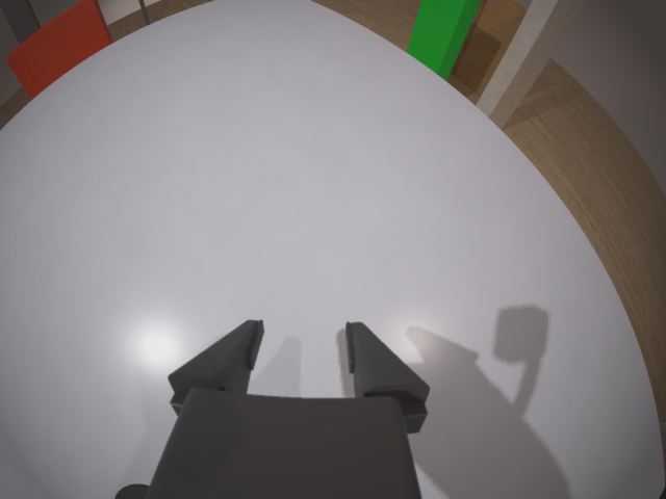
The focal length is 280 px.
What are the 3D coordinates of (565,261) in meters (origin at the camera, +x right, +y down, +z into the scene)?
(0.272, 0.014, 0.242)

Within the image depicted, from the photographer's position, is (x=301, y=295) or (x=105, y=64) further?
(x=105, y=64)

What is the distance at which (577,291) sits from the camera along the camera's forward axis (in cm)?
22.9

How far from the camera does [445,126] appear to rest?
0.297m

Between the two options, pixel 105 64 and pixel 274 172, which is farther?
pixel 105 64

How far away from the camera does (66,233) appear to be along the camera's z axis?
205 mm

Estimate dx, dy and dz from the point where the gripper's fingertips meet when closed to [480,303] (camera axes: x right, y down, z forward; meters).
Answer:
(0.144, 0.010, 0.087)

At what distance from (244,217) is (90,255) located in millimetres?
172

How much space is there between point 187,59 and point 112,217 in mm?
293

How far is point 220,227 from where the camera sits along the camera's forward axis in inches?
8.77

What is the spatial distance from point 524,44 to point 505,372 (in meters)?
1.132

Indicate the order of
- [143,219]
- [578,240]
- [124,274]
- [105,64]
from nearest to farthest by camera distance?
[124,274]
[143,219]
[578,240]
[105,64]

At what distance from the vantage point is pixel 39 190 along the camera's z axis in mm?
220

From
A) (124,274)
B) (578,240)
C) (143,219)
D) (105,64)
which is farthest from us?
(105,64)

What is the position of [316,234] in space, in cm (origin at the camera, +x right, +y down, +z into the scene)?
(-1.3, -1.2, 22.8)

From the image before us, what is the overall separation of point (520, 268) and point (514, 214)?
6.4cm

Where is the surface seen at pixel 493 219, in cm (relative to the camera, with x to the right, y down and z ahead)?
(16.6, -3.1, 25.1)

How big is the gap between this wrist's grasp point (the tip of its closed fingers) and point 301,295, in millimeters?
79

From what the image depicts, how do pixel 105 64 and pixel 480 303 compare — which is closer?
pixel 480 303

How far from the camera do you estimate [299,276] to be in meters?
0.213

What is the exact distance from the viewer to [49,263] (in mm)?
190

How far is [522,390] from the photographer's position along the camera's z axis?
187 millimetres

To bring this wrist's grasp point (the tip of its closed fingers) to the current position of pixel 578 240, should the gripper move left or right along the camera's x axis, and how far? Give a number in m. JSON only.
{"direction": "right", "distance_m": 0.329}

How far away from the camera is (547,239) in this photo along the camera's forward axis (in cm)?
25.0

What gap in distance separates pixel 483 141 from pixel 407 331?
0.257 m

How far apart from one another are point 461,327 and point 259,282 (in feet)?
0.555
